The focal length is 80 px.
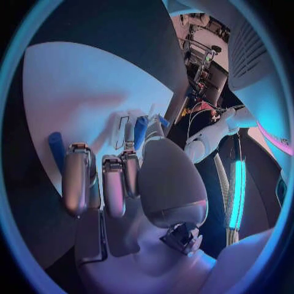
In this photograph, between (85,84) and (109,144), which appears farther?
(109,144)

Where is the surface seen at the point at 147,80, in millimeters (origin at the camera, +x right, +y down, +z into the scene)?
(5, -105, 143)

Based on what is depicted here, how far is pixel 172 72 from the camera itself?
215 mm

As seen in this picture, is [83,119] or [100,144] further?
[100,144]

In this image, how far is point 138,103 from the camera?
0.159 m

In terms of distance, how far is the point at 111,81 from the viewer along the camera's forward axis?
0.290 feet

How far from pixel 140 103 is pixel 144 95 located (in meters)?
0.016

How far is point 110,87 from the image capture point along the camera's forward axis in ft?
0.303

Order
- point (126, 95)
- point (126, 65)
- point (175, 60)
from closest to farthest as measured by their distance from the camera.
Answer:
point (126, 65), point (126, 95), point (175, 60)

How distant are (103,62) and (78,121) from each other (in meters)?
0.061

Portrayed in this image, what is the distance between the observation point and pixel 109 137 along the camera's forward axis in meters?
0.137

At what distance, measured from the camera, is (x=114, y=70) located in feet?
0.273

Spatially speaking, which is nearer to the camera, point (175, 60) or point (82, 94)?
point (82, 94)

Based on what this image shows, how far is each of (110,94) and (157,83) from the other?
0.127 meters

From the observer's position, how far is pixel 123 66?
9.0 centimetres

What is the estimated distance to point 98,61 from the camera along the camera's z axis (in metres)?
0.062

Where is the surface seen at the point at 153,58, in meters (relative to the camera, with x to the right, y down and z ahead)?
(0.016, -0.134, 0.123)

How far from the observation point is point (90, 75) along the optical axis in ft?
0.209

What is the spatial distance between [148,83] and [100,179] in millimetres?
201

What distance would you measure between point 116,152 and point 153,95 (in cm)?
13.9

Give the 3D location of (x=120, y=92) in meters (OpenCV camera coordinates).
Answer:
(-0.037, -0.064, 0.110)

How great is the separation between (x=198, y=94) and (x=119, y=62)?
0.643 m

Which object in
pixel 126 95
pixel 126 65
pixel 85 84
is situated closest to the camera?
pixel 85 84
